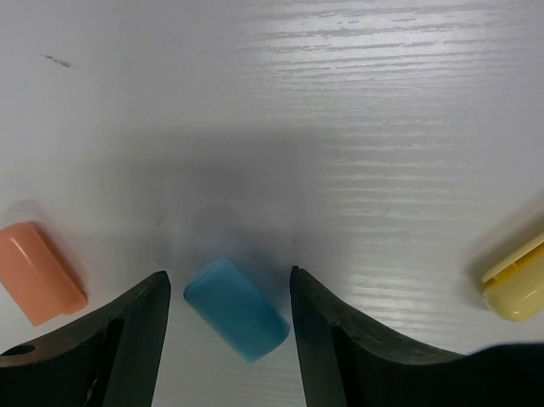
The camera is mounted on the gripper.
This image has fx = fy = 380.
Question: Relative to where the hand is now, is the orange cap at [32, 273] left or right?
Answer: left

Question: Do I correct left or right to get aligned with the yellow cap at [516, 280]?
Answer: right

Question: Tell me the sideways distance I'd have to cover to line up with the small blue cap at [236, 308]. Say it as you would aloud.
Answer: three millimetres to the right

